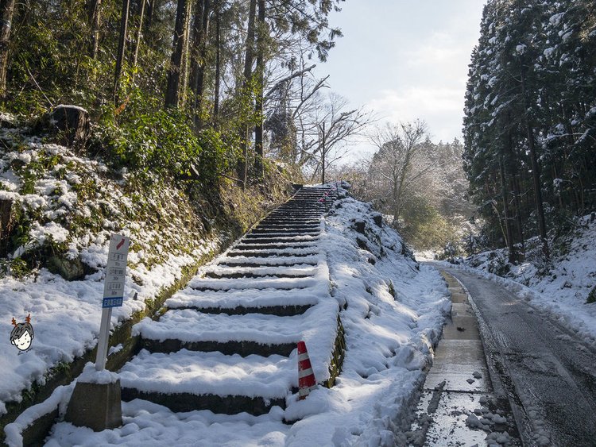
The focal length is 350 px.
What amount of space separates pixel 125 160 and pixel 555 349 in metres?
8.06

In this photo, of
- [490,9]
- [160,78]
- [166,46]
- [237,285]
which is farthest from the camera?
[490,9]

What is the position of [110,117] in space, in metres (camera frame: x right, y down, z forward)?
(-3.13, -1.77, 5.93)

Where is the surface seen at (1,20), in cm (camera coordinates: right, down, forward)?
(-386, -265, 461)

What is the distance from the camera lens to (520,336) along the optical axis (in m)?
6.82

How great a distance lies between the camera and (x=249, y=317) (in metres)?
5.40

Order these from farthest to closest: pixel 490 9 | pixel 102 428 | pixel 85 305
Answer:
pixel 490 9 → pixel 85 305 → pixel 102 428

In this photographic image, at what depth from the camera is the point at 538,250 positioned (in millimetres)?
16297

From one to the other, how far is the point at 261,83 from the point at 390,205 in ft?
99.7

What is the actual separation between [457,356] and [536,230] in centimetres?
1831

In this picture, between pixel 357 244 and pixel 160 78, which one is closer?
pixel 160 78

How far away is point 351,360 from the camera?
15.8ft

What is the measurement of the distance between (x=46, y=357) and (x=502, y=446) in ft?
13.9

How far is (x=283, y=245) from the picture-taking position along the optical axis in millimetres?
9227

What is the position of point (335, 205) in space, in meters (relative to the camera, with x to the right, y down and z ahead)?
(1.77, -0.86, 16.67)

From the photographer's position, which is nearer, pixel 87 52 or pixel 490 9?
pixel 87 52

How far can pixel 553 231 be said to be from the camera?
16281 millimetres

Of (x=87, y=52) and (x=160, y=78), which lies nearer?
(x=87, y=52)

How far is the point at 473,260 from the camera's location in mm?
26156

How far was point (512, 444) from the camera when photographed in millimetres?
3166

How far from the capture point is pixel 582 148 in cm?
1329

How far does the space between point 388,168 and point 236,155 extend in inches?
1302

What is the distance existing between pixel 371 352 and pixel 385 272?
6268mm
